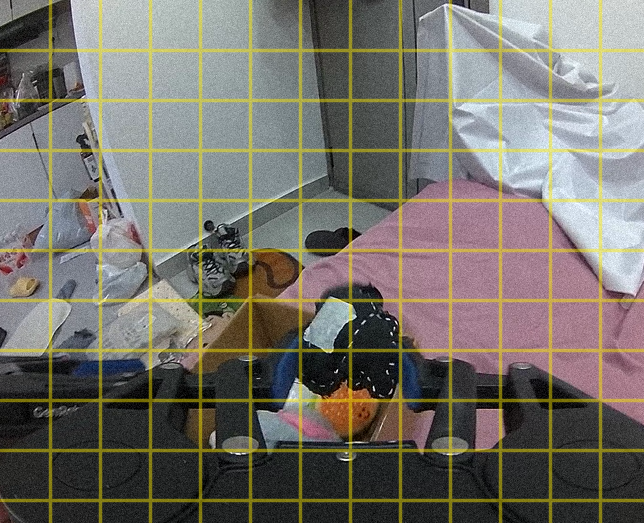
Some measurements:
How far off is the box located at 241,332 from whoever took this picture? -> About 30.5 centimetres from the camera.
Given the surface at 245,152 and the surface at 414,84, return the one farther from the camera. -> the surface at 245,152
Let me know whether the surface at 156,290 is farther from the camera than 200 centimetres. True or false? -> False
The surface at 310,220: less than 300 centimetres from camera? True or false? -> True
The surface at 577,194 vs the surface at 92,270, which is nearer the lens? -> That would be the surface at 577,194.
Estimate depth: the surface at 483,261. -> The depth is 43.7 centimetres.
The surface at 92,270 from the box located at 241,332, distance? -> 148.5 centimetres or so.
